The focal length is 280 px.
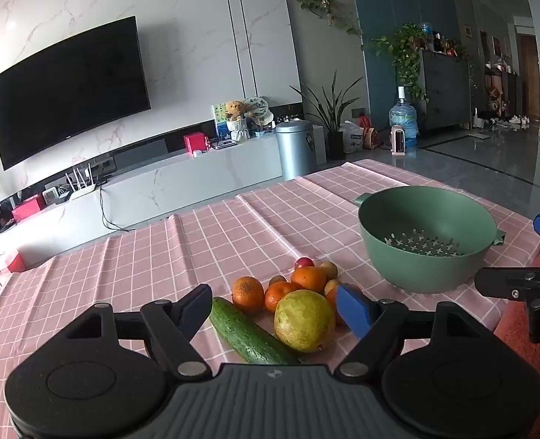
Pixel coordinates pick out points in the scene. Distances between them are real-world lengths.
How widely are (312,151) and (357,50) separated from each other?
1338 millimetres

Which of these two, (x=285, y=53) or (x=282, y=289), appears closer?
(x=282, y=289)

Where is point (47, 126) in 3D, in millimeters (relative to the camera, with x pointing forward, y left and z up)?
(1314, 1488, 625)

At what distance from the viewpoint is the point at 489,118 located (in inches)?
124.03

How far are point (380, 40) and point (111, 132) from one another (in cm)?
245.2

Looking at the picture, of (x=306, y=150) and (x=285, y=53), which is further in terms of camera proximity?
(x=285, y=53)

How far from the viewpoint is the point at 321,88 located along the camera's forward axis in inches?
85.67

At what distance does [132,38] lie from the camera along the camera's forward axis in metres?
1.355

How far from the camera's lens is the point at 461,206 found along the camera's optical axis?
0.350 meters

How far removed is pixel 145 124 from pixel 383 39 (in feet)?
7.303

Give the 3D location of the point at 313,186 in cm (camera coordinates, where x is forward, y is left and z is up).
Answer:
(66.6, -10.6, 8.1)

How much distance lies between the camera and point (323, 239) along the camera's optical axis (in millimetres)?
460

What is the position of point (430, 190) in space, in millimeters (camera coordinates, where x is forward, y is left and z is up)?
(387, -256, 48)

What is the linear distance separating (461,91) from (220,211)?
137.45 inches

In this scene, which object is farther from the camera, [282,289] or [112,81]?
[112,81]

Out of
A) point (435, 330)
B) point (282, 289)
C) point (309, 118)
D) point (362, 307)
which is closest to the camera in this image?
point (435, 330)

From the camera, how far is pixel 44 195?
1.510 m

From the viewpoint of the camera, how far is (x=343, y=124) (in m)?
2.280

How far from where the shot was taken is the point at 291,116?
2132 millimetres

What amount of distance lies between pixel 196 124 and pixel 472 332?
2.047 m

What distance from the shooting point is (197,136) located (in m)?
1.822

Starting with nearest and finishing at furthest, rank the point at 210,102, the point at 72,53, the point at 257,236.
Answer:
the point at 257,236 → the point at 72,53 → the point at 210,102

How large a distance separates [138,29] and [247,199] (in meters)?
1.704
